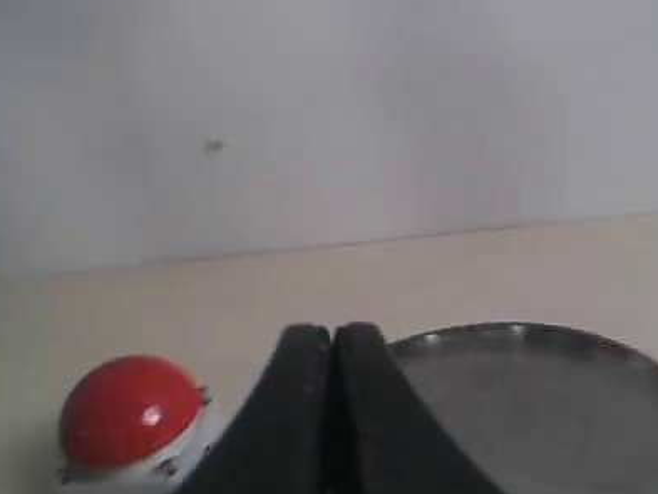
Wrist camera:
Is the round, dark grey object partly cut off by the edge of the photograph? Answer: Yes, it is partly cut off.
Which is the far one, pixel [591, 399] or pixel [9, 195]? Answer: pixel [9, 195]
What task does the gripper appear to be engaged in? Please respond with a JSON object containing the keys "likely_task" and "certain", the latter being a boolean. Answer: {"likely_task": "approaching a red domed button and a round dark grey plate-like object on a surface, possibly to interact with one of them", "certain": false}
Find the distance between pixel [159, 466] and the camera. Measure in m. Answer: 0.506
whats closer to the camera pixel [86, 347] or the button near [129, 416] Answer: button near [129, 416]
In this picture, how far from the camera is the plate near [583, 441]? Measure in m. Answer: 0.488
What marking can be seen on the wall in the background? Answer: There is a small, dark, blurry spot on the otherwise plain wall.
